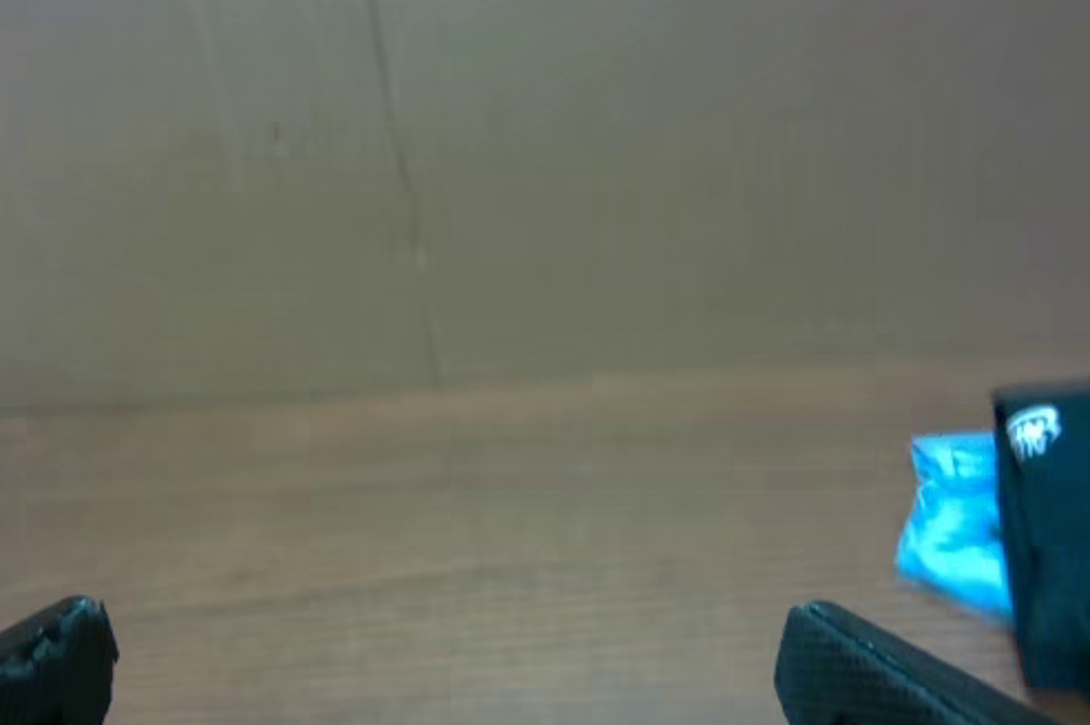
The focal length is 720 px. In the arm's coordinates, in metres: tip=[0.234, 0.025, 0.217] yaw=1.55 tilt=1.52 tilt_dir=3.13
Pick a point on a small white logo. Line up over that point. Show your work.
Small white logo: pixel (1033, 425)
Spot straight below the gripper: below the image
Error right in the image ≈ 0.280 m
Error up in the image ≈ 0.248 m
Image right, in the arm's axes = (cos(yaw), sin(yaw)) = (cos(1.55), sin(1.55)) = (0.021, 1.000)
Image up, in the arm's axes = (-sin(yaw), cos(yaw)) = (-1.000, 0.021)
Move = error right × image right + error up × image up = 0.280 × (0.021, 1.000) + 0.248 × (-1.000, 0.021) = (-0.242, 0.285) m
Goal = tip + move = (0.234, 0.025) + (-0.242, 0.285) = (-0.008, 0.310) m
Length of the move = √((-0.242)² + 0.285²) = 0.374 m
Lined up already (within 0.02 m)? 0.374 ≥ 0.02, so no
